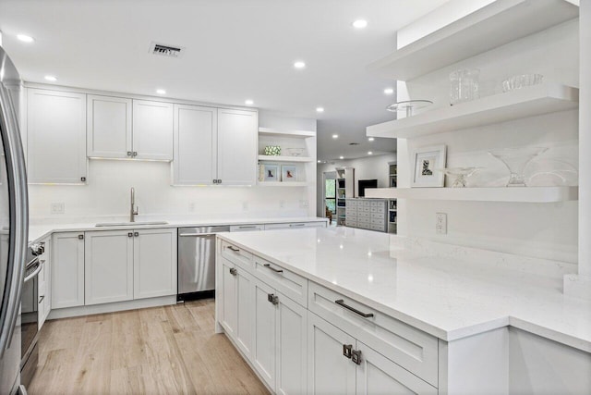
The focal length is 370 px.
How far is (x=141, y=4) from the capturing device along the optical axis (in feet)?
7.14

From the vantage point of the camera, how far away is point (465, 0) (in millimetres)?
2045

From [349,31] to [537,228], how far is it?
5.69 ft

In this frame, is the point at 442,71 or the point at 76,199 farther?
the point at 76,199

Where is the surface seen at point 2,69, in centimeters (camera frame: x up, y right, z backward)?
(37, -86, -107)

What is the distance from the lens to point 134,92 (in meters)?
4.06

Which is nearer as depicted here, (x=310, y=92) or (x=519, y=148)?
(x=519, y=148)

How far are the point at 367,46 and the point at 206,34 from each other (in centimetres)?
121

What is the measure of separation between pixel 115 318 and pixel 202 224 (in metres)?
1.28

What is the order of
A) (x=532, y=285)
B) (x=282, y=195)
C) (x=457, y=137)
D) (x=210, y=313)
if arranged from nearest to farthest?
(x=532, y=285)
(x=457, y=137)
(x=210, y=313)
(x=282, y=195)

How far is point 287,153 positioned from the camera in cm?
535

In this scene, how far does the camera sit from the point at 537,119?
1644mm

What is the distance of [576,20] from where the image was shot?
4.98 ft

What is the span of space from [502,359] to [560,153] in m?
0.96

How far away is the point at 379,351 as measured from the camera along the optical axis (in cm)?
122

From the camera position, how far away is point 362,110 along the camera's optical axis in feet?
16.3

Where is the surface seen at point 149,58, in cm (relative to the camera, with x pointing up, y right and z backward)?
(115, -122, -304)

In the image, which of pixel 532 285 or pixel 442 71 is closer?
pixel 532 285

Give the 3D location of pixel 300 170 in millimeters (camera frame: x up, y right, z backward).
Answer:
(400, 76, -5453)

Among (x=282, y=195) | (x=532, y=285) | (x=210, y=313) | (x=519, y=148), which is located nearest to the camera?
(x=532, y=285)

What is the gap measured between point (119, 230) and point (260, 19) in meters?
2.63

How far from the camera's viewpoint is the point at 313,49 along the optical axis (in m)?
2.86

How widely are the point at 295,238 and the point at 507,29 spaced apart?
1805 millimetres
